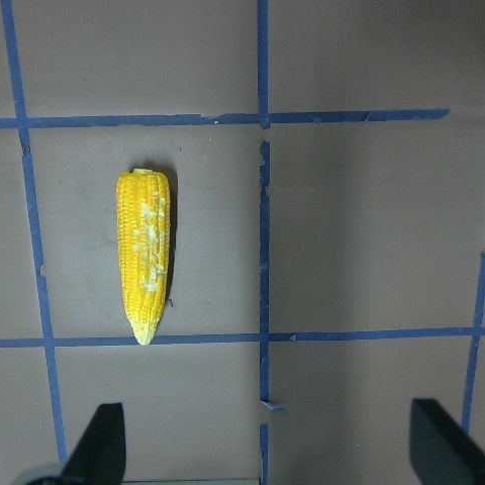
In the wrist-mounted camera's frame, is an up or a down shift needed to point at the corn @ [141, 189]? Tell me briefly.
Up, in its own frame.
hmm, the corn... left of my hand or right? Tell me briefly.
Left.
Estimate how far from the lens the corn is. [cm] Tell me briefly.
Estimated at 43 centimetres.
